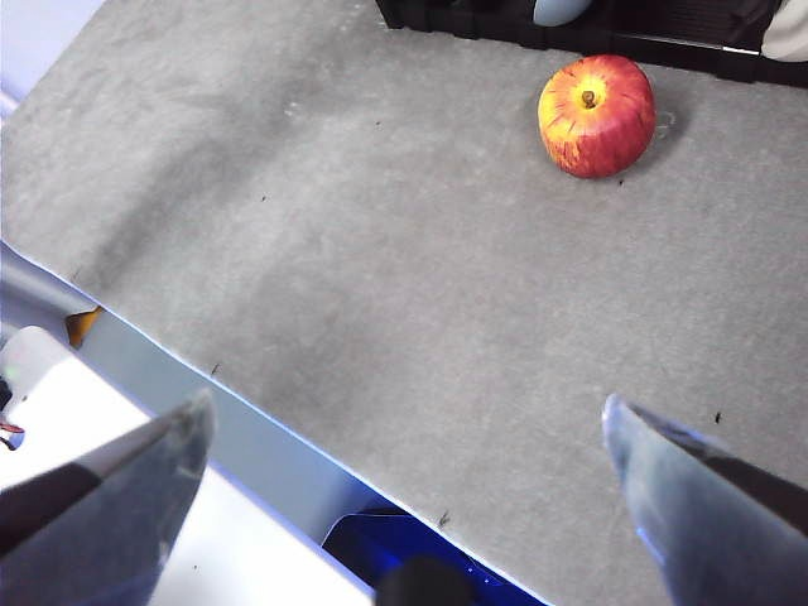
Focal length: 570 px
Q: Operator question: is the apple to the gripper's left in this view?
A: nope
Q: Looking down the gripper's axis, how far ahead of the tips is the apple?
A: 249mm
